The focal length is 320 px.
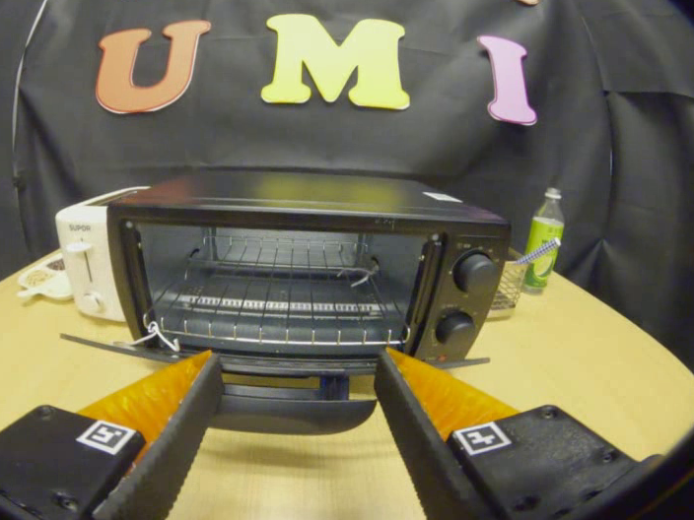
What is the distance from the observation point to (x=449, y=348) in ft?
0.89

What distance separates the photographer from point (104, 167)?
1.863ft

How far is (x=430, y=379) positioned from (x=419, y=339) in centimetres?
14.7

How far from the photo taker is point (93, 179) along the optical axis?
0.57m

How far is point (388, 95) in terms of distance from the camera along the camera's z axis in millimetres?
635

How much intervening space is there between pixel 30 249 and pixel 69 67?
1.965 feet

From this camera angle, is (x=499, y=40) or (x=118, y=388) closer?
(x=118, y=388)

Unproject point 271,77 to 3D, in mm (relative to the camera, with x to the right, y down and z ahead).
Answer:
(-152, -461, 589)

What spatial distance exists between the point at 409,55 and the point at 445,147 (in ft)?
0.90

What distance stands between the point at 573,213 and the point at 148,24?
130.6cm

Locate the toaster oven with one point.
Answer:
(305, 270)

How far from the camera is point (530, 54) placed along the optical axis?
0.62 m

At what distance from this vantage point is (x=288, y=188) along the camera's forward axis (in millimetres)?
283

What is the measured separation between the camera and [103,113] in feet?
1.73

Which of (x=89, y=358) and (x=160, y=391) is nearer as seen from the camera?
(x=160, y=391)

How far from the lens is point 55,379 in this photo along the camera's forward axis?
0.20m

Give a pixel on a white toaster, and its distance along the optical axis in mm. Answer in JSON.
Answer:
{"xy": [89, 260], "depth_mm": 270}

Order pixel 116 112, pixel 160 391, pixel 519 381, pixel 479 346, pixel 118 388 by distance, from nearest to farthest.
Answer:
1. pixel 160 391
2. pixel 118 388
3. pixel 519 381
4. pixel 479 346
5. pixel 116 112

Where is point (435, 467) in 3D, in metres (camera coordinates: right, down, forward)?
(0.028, 0.068, 0.071)
